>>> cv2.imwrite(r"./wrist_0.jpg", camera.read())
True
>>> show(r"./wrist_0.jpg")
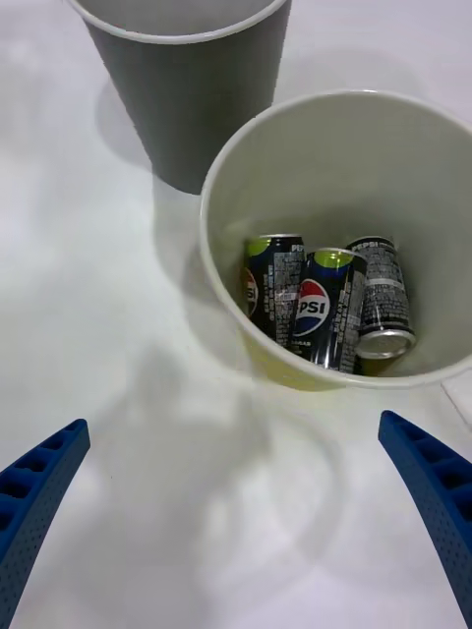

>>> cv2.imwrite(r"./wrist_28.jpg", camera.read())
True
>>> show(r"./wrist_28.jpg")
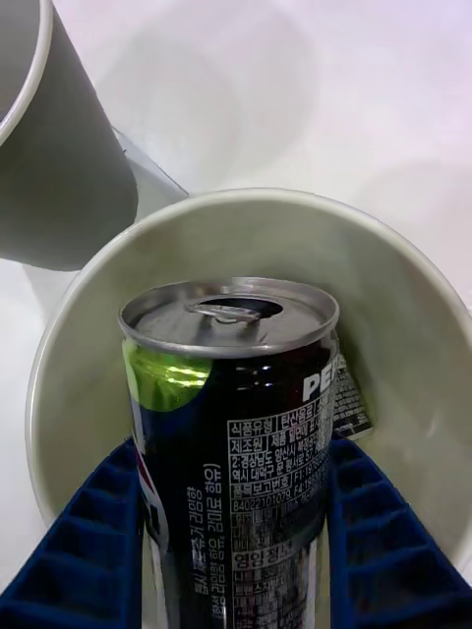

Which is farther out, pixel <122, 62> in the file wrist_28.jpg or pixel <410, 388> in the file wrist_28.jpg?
pixel <122, 62> in the file wrist_28.jpg
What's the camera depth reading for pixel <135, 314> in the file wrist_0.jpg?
45.5 cm
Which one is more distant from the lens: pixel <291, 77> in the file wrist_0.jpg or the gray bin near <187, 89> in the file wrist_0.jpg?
pixel <291, 77> in the file wrist_0.jpg
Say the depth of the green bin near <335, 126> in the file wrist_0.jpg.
28.9 cm
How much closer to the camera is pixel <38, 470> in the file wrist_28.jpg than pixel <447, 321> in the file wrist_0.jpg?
12.7 cm
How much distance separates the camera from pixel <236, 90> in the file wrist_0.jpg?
35.2 cm
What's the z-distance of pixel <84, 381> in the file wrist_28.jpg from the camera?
21.6 cm
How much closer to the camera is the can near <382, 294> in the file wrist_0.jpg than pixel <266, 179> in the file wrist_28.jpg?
8.6 cm
